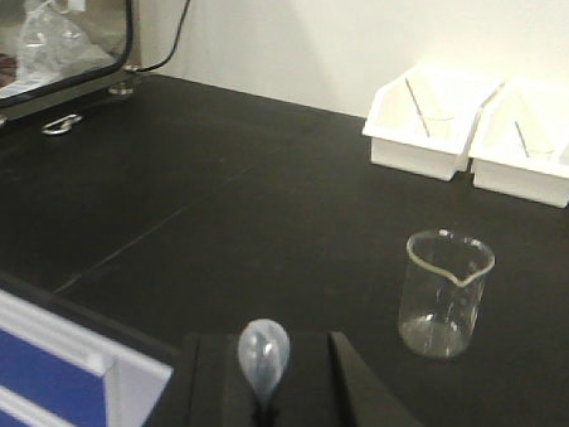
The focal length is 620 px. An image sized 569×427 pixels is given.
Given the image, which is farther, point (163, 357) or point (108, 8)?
point (108, 8)

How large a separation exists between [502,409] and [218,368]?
1.634 feet

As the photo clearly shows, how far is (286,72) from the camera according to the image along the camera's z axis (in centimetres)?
123.9

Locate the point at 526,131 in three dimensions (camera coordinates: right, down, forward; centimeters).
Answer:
(40.5, -13.7, 106.3)

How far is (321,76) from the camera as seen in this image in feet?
3.964

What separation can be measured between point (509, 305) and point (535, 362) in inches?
3.47

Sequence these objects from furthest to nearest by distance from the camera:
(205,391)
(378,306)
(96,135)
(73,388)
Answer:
(96,135), (73,388), (378,306), (205,391)

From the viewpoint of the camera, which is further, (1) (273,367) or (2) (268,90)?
(2) (268,90)

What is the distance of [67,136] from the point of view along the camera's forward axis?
3.381 ft

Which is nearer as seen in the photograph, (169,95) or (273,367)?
(273,367)

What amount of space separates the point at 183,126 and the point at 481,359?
0.688 meters

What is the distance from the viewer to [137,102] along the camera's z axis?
120.5 cm

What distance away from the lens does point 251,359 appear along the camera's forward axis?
10.7 cm

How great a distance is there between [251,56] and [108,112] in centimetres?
31.3

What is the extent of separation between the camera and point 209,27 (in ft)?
4.185

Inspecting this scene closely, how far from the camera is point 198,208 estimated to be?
2.725ft

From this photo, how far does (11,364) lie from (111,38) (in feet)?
2.134

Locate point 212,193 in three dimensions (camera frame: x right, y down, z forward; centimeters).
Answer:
(-10.2, -2.8, 87.4)

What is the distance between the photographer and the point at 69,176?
0.894m

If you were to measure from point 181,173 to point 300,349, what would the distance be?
0.831 metres

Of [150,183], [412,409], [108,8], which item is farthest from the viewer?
[108,8]

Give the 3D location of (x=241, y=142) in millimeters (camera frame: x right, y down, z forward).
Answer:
(-73, -119, 1044)

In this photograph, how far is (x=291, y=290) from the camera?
0.677m
